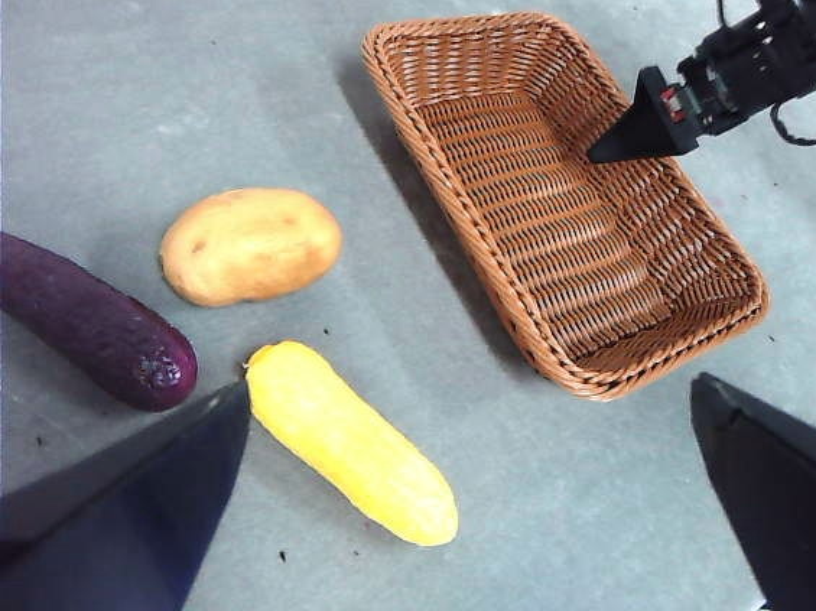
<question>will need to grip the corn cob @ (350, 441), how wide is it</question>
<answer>40 millimeters</answer>
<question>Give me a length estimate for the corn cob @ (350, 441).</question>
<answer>137 millimeters</answer>
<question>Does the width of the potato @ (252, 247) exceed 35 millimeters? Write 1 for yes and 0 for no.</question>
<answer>1</answer>
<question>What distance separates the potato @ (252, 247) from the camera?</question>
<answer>346 millimeters</answer>
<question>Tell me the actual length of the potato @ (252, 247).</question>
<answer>95 millimeters</answer>
